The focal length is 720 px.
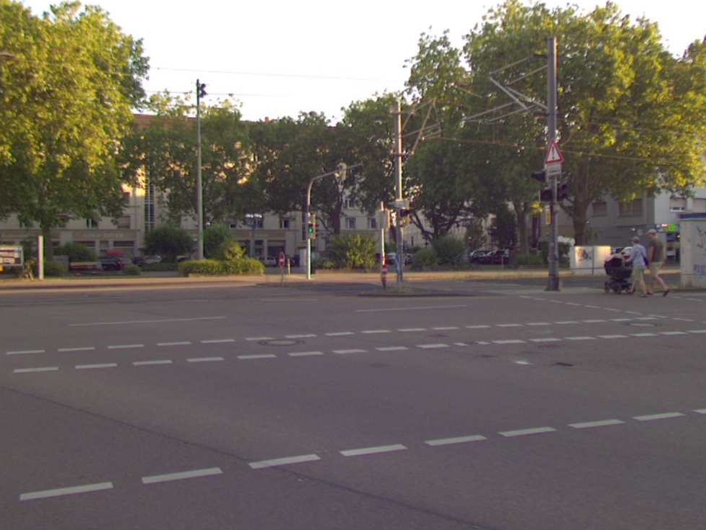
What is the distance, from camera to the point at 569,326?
13.8 metres

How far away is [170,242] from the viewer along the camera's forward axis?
2300 inches

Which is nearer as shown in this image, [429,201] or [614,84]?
[614,84]

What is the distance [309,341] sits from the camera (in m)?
11.7

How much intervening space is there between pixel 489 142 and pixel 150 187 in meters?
38.4

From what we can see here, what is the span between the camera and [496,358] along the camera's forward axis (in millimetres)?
9911

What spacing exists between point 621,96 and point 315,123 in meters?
35.0

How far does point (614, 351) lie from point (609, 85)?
41900 millimetres

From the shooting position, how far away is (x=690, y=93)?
2009 inches

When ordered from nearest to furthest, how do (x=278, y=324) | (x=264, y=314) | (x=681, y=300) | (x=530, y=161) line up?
(x=278, y=324)
(x=264, y=314)
(x=681, y=300)
(x=530, y=161)

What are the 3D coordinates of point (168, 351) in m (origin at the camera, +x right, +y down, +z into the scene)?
(-2.72, 1.23, 10.59)

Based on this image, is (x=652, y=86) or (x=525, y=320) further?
(x=652, y=86)

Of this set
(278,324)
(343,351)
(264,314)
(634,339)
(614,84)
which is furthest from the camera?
(614,84)

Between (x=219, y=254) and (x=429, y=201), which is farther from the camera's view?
(x=429, y=201)

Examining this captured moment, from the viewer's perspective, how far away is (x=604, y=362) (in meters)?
9.52

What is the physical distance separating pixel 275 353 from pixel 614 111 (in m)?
53.4

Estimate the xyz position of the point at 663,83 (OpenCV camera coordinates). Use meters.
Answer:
(22.39, -12.73, 51.59)

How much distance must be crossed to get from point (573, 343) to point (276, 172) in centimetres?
6505

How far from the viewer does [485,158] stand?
59.5 metres

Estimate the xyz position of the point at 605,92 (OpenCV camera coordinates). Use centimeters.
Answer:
(1699, -1126, 4803)

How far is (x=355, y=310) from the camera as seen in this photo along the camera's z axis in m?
17.1

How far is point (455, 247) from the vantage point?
5052 centimetres

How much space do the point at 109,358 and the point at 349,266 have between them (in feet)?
122
